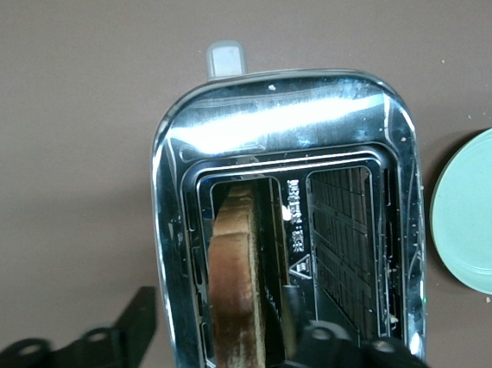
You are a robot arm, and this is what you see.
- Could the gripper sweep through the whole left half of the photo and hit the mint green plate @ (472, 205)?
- No
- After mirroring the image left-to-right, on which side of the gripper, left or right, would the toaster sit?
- Left
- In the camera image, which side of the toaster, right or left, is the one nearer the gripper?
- Left
